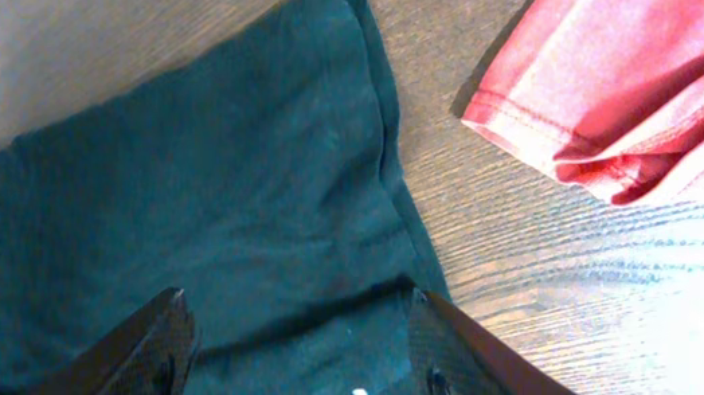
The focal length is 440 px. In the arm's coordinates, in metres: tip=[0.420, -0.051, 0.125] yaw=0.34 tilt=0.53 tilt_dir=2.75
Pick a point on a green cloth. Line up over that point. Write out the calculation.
Green cloth: at (169, 192)
Going straight down, the gripper lands at: (405, 203)
Error right in the picture ≈ -0.145 m
Error up in the picture ≈ -0.006 m, after correcting for the viewing angle (in raw pixels, the point is above the landing spot)
Picture right, in the arm's axes = (cos(yaw), sin(yaw)) = (cos(0.34), sin(0.34)) = (0.943, 0.333)
Picture up, in the arm's axes = (-sin(yaw), cos(yaw)) = (-0.333, 0.943)
Move = error right · picture right + error up · picture up = -0.145 · (0.943, 0.333) + (-0.006) · (-0.333, 0.943) = (-0.135, -0.054) m
New position = tip + move = (0.420, -0.051) + (-0.135, -0.054) = (0.285, -0.105) m
Distance to move = √((-0.135)² + (-0.054)²) = 0.145 m
Lined up before moving (within 0.02 m)? 0.145 ≥ 0.02, so no
